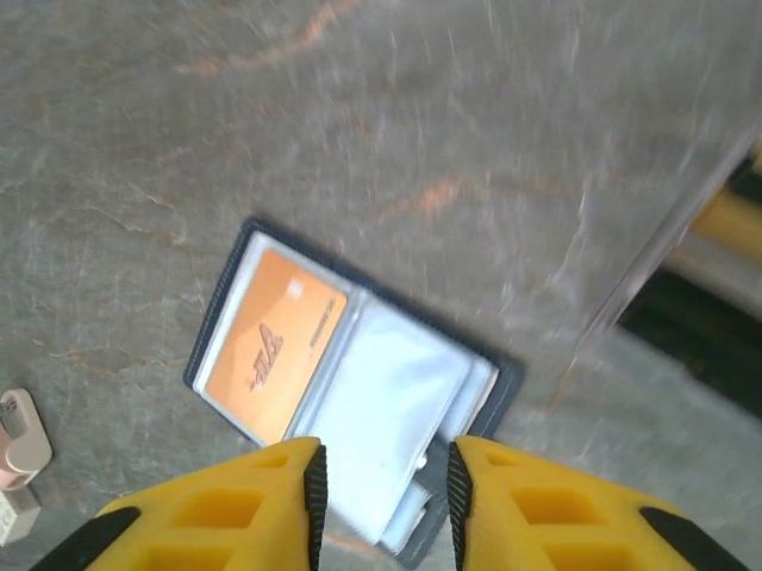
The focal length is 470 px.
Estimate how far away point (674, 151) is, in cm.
16.9
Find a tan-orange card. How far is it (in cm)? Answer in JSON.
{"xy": [289, 312], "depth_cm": 22.6}
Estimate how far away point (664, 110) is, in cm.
17.0
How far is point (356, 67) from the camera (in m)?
0.23
